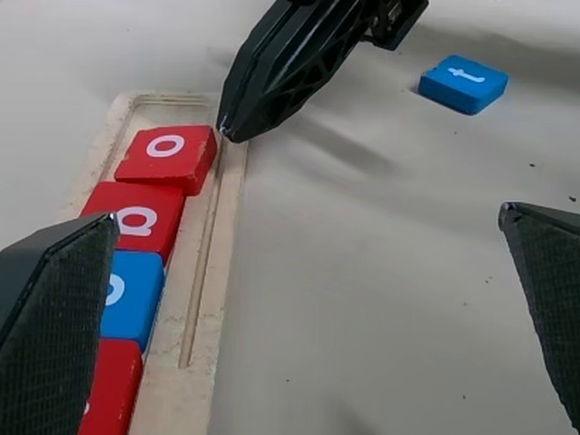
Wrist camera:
The scene depth at the point at x=448, y=195 is 21.3 centimeters.
In this image, the depth of the point at x=520, y=127 is roughly 25.0 centimeters.
The camera sees the point at x=7, y=160 at a depth of 21.8 centimeters.
Comparing the point at x=141, y=304 with the point at x=91, y=312, the object at greater depth is the point at x=141, y=304.
The point at x=402, y=355 is at a depth of 16.0 centimeters.
Between the point at x=520, y=127 and the point at x=234, y=335, the distance is 16.5 centimeters.
The z-distance from the camera to the point at x=234, y=335 is 16.2 centimeters.
The segment joining the point at x=448, y=195 and the point at x=141, y=304 has a length of 12.0 centimeters.
